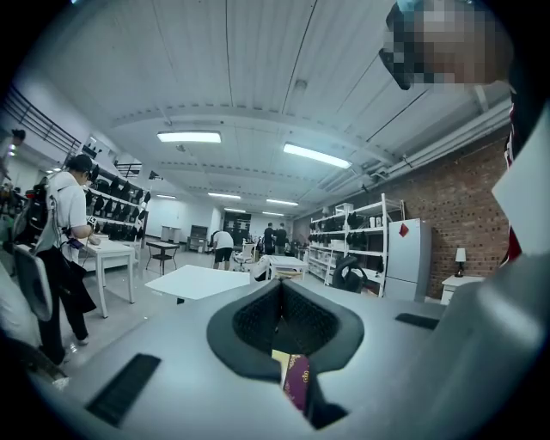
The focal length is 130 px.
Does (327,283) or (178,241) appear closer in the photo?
(327,283)

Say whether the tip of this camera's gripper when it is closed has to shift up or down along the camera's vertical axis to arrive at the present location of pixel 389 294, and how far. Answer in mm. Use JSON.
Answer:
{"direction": "down", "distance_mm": 1098}

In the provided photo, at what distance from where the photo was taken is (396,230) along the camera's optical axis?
1.561 metres

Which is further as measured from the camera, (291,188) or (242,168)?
(291,188)

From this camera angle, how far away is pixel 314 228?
430.2 centimetres

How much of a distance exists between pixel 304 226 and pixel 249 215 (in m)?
2.298

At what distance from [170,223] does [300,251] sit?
5378 mm

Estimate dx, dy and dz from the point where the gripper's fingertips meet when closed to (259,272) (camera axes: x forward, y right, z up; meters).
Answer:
(2.612, -0.387, -1.128)

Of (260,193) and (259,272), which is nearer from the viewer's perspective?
(259,272)

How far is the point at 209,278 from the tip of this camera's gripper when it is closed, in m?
1.127

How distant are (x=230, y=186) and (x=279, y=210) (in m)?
2.067

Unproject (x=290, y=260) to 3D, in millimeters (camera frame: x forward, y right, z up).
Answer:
(2372, 255, -785)

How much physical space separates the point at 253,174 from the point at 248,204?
5.792ft

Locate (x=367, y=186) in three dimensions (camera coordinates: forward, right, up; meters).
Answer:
(2.867, 2.273, 0.813)

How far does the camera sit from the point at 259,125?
187.1cm

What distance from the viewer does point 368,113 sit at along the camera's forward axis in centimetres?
129.8

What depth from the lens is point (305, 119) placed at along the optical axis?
64.74 inches

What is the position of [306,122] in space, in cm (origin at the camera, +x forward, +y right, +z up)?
(164.2, 42.8, 142.7)

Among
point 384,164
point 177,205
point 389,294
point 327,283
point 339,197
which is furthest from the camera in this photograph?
point 177,205

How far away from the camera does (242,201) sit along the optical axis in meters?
4.811

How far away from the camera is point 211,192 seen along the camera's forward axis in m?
4.276

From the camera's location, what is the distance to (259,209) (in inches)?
199.62

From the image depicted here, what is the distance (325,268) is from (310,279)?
0.555 meters

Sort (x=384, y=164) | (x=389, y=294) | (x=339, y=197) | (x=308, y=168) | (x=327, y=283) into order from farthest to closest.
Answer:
(x=339, y=197), (x=308, y=168), (x=327, y=283), (x=384, y=164), (x=389, y=294)

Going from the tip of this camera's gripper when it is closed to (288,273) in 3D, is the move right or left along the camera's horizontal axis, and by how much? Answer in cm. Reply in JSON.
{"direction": "right", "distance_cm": 15.2}

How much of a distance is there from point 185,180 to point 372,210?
5541 mm

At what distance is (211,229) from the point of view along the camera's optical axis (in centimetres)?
474.6
